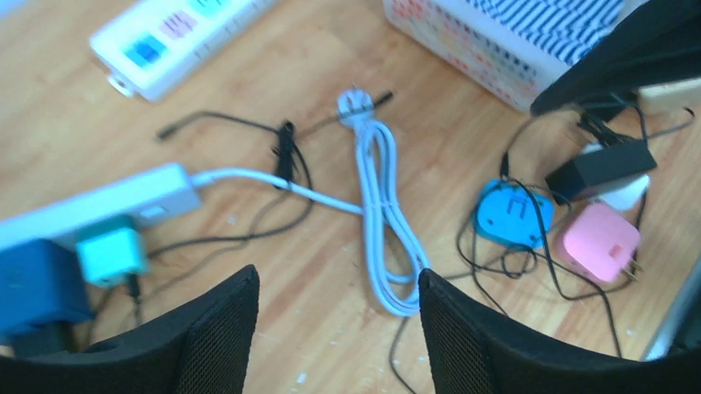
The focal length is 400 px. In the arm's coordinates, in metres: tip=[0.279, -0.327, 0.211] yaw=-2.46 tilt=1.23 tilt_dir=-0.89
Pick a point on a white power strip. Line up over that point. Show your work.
White power strip: pixel (154, 45)
Spot straight below the gripper: (331, 326)
Error right in the picture ~ -0.181 m
Error up in the picture ~ 0.259 m
Picture right, in the arm's axes = (cos(yaw), sin(yaw)) = (cos(-2.46), sin(-2.46)) = (-0.777, -0.630)
Picture up, in the arm's axes = (-sin(yaw), cos(yaw)) = (0.630, -0.777)
Move = error right * picture right + error up * picture up = -0.181 * (-0.777, -0.630) + 0.259 * (0.630, -0.777) = (0.304, -0.087) m
Target = tip + move = (0.279, -0.327) + (0.304, -0.087) = (0.583, -0.414) m
Distance to move = sqrt(0.304**2 + (-0.087)**2) = 0.316 m
Lined up to begin with (within 0.02 m)? 0.316 >= 0.02, so no
